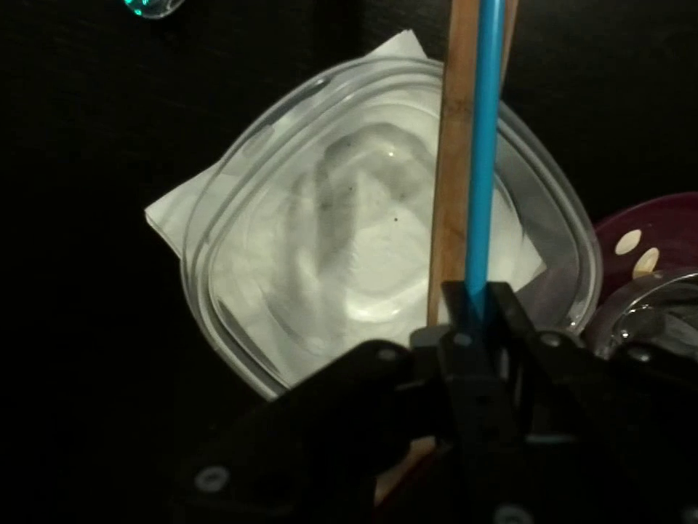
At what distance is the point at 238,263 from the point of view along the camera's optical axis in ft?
1.001

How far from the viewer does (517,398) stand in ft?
0.430

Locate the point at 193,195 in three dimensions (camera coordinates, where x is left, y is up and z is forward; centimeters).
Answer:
(8.3, 3.5, 28.9)

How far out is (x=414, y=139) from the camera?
0.944 feet

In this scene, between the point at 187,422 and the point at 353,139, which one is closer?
the point at 353,139

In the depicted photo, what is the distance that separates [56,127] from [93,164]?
0.076ft

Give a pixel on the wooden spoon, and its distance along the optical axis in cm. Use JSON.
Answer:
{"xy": [453, 167], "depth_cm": 19.4}

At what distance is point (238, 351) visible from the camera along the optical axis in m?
0.237

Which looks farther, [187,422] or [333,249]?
[187,422]

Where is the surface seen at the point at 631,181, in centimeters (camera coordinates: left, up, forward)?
(-16.9, 4.8, 31.1)

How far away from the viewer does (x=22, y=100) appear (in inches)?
10.50

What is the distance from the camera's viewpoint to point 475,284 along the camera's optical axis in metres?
0.158

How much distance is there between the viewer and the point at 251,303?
12.41 inches

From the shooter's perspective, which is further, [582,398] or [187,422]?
[187,422]

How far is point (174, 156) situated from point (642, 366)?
0.796 ft

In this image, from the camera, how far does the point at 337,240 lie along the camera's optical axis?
306 mm

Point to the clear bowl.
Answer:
(552, 196)

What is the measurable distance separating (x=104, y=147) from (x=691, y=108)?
32.3cm

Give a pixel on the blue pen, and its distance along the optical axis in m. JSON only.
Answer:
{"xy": [485, 130], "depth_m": 0.143}
